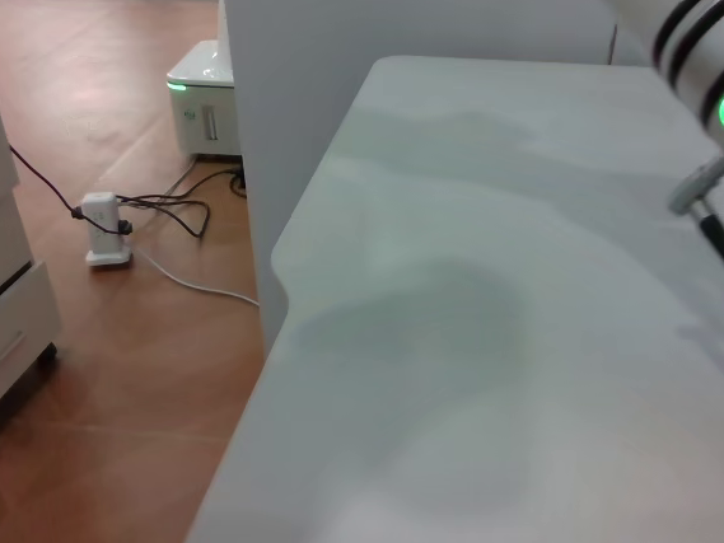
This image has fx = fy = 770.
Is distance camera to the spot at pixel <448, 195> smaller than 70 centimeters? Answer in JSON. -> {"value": true}
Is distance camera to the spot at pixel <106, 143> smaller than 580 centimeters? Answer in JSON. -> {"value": true}
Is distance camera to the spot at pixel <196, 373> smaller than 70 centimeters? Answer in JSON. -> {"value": false}
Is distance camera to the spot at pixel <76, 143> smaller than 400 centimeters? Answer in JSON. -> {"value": true}
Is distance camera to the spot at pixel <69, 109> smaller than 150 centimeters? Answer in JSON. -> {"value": false}
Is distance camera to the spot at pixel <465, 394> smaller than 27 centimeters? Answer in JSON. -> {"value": false}
